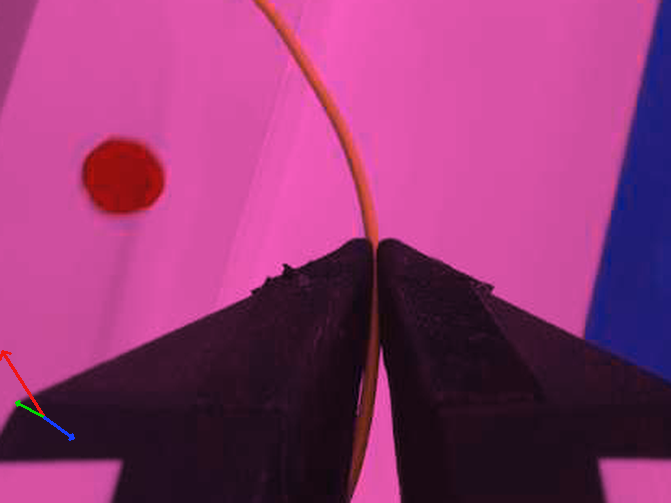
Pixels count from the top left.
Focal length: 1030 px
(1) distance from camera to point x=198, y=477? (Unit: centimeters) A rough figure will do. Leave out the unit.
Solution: 7
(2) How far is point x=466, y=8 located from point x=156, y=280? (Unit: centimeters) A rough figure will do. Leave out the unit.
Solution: 10
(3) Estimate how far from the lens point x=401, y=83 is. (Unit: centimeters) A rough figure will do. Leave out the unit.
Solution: 25
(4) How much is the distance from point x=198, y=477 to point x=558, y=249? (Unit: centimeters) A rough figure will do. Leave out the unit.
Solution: 19
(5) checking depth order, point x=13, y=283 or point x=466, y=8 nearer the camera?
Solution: point x=13, y=283
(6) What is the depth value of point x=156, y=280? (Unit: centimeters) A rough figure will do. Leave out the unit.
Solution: 21
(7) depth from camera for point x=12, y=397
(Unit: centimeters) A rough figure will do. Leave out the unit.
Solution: 21
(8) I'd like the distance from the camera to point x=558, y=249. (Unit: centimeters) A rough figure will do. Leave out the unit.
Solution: 25
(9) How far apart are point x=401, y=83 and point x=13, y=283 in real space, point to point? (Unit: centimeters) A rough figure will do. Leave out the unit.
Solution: 10
